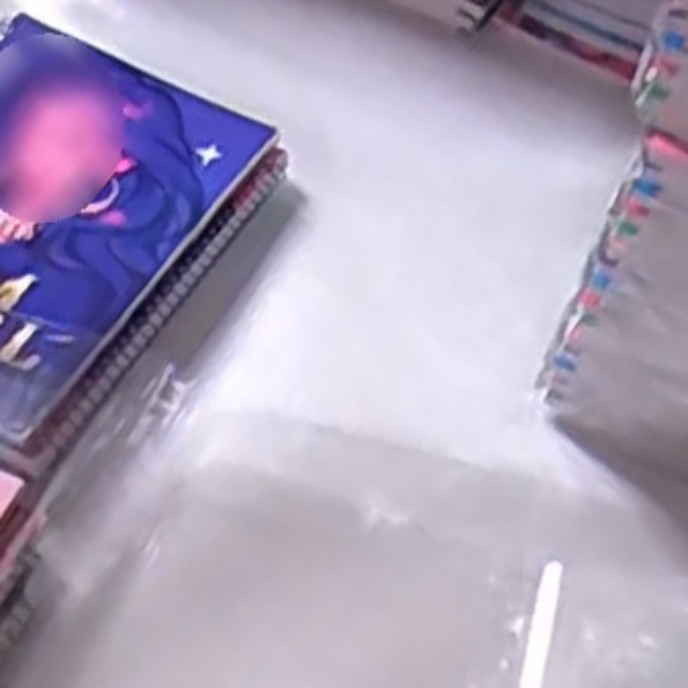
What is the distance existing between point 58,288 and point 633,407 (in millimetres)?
232

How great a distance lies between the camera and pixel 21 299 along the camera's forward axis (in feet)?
1.81

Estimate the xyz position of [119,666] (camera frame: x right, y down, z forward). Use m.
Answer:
(-0.079, 0.112, 0.495)

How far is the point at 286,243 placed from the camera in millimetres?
609

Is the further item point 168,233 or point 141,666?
point 168,233

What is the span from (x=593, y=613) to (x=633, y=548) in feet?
0.11

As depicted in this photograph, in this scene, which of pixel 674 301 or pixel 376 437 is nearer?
pixel 674 301

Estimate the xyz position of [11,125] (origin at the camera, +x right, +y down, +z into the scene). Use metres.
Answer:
(-0.149, -0.097, 0.604)

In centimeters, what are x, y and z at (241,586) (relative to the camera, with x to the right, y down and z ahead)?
(-3.8, 8.8, 51.9)

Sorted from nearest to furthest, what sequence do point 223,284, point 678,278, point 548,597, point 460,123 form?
point 678,278, point 548,597, point 223,284, point 460,123

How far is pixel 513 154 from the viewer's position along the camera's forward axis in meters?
0.68

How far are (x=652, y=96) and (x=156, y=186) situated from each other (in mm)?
235

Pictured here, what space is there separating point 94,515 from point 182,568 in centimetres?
4.0

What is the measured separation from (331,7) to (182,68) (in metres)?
0.09

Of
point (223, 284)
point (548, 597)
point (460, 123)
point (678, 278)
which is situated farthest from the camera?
point (460, 123)

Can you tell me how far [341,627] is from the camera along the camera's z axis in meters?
0.52

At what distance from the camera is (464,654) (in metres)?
0.52

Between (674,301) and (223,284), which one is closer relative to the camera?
(674,301)

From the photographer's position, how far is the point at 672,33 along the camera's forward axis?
42.4 cm

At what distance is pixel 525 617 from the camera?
1.738 feet

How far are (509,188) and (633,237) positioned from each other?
0.628 ft

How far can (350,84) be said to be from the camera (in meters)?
0.70

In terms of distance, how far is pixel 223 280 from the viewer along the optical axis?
59.0 cm
